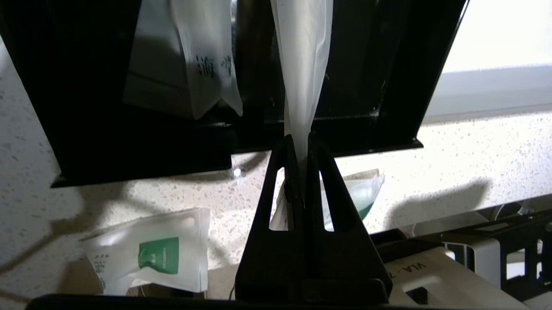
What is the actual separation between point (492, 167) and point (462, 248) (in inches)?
8.08

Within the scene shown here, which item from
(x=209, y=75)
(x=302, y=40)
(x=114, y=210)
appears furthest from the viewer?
(x=114, y=210)

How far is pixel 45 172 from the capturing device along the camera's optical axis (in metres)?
0.177

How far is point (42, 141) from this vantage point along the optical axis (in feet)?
0.548

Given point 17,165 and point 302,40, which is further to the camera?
point 17,165

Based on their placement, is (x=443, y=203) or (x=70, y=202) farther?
(x=443, y=203)

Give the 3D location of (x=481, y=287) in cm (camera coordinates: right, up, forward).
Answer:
(26.4, -16.6, 35.8)

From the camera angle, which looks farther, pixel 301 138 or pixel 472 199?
pixel 472 199

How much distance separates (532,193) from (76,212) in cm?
50.7

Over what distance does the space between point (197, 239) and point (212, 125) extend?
97mm

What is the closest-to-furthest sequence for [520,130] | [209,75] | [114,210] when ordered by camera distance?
[209,75] → [114,210] → [520,130]

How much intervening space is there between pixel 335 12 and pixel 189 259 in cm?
20.3

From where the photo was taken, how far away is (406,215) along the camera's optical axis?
31.1 centimetres

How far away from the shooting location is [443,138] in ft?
0.865

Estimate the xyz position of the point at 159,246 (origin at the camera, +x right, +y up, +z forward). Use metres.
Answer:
(-0.086, -0.064, 0.204)

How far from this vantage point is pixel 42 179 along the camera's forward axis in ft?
0.587

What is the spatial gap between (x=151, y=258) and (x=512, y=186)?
16.04 inches

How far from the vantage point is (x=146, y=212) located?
0.214 m

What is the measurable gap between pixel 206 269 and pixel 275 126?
132 mm

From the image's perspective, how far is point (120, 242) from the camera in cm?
20.6

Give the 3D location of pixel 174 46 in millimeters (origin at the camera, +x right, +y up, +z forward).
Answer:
(-58, 63, 156)

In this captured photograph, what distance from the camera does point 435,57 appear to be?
0.163 meters

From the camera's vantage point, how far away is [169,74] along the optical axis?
16.3 cm
